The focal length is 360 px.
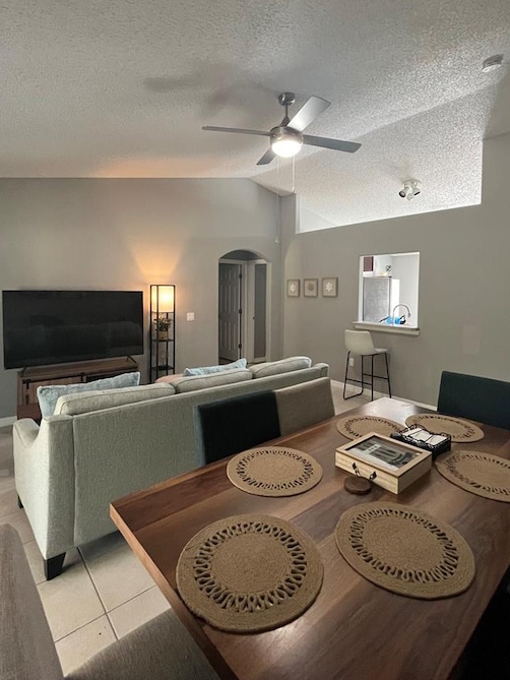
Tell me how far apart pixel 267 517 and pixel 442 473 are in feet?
2.22

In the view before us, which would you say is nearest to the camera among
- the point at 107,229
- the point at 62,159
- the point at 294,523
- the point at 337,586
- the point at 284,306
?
the point at 337,586

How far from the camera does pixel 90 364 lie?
4287 millimetres

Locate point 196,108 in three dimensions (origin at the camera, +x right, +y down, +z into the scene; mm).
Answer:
(-427, -1716, 2566)

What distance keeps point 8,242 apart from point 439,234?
4686 mm

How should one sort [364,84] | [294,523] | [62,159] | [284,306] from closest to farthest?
[294,523] < [364,84] < [62,159] < [284,306]

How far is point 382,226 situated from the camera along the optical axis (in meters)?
4.52

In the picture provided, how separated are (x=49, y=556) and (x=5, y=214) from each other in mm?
3433

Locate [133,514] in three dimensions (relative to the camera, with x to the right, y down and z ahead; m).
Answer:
(-0.35, 0.51, 1.14)

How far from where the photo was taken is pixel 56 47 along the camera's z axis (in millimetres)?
1683

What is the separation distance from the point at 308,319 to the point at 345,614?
16.7 ft

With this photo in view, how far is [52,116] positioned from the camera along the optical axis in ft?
7.90

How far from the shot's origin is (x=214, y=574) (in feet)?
2.96

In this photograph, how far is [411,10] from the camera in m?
1.70

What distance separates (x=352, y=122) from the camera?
325 centimetres

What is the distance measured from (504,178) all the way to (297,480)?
3744mm

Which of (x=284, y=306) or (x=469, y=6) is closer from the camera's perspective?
(x=469, y=6)

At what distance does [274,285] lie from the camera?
6127 millimetres

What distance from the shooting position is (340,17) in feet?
5.60

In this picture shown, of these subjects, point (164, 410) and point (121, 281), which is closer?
point (164, 410)

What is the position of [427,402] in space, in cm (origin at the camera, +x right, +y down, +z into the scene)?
(205, 72, 429)

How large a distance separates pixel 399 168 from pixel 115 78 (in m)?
3.59
